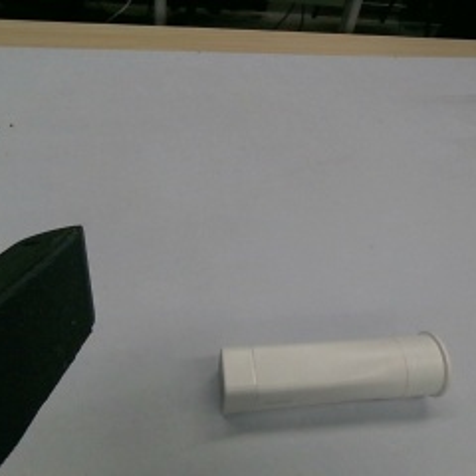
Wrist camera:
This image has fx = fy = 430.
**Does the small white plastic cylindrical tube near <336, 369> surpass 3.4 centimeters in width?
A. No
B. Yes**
A.

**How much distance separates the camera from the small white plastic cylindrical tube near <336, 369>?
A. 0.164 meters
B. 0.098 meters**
A.

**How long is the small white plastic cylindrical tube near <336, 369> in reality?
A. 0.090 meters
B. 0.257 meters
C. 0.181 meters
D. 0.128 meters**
A.

